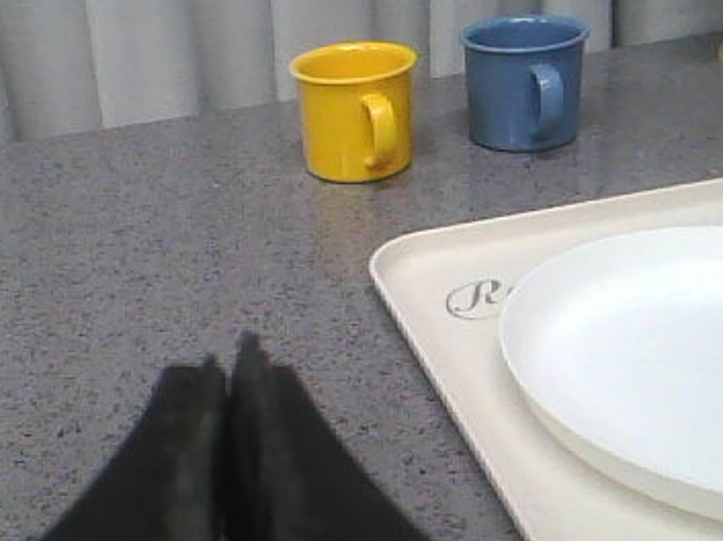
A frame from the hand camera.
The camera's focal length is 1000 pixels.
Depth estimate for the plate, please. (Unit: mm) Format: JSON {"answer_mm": 408}
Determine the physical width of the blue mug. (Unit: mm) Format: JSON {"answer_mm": 67}
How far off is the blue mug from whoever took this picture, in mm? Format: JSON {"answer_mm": 605}
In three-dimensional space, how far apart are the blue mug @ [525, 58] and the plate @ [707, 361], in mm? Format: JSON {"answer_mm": 249}
